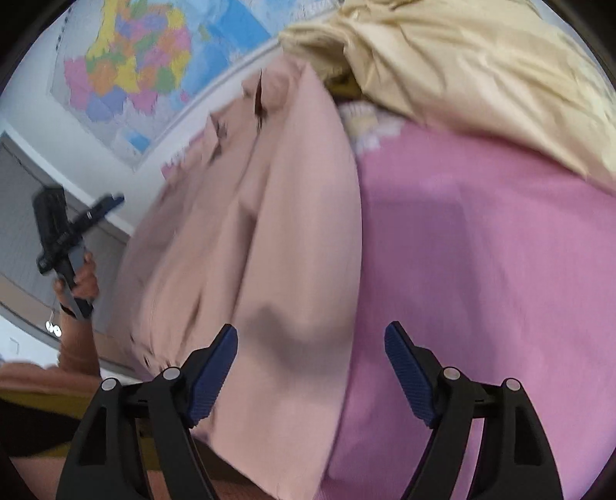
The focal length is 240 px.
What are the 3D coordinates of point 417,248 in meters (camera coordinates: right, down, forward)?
(0.067, -0.009, 0.136)

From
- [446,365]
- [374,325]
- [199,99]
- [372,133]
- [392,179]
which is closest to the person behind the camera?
[446,365]

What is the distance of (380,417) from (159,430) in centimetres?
10.5

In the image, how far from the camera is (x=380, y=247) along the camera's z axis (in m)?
0.151

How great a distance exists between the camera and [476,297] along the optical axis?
10.3cm

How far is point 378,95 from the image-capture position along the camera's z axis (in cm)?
19.9

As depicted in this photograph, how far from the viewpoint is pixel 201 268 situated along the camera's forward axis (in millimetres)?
229

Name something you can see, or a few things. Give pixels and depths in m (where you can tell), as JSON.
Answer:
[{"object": "sheet", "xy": [481, 269], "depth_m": 0.106}, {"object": "pale yellow cloth", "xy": [462, 69]}]

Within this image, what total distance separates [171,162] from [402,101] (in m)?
0.731

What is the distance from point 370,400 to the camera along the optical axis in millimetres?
109

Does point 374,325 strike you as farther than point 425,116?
No

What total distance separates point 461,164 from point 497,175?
31 millimetres

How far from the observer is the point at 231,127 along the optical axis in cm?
39.8

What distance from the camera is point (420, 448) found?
0.080 metres

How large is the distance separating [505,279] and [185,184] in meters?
0.495

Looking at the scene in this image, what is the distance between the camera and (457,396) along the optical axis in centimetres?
5.1

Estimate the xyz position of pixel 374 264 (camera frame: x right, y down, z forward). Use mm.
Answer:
(42, 1, 148)

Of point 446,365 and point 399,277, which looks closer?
point 446,365
